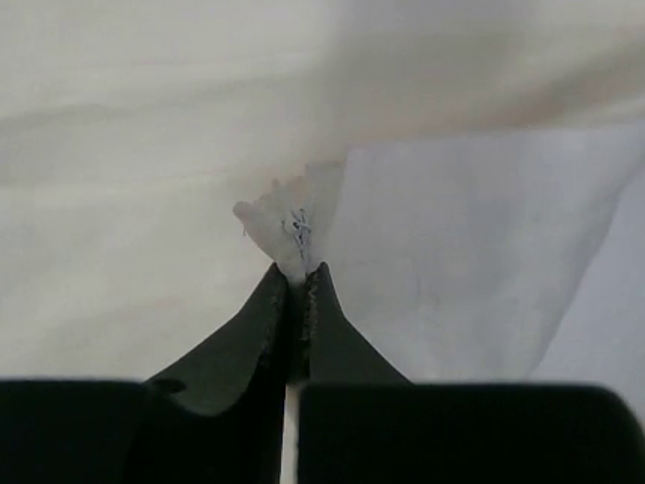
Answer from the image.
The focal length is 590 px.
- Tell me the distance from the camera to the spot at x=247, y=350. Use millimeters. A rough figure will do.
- Roughly 91 mm from the viewpoint.
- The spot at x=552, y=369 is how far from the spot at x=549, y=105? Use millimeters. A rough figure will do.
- 116 mm
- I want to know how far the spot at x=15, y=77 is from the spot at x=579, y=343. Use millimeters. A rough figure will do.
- It's about 270 mm.
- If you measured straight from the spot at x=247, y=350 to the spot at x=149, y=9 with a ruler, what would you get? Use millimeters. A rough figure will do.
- About 191 mm.
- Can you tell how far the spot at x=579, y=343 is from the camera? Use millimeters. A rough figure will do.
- 263 mm, roughly.
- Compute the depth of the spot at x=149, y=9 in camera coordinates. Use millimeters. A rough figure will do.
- About 234 mm from the camera.
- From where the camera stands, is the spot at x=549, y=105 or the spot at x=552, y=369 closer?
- Looks like the spot at x=549, y=105.
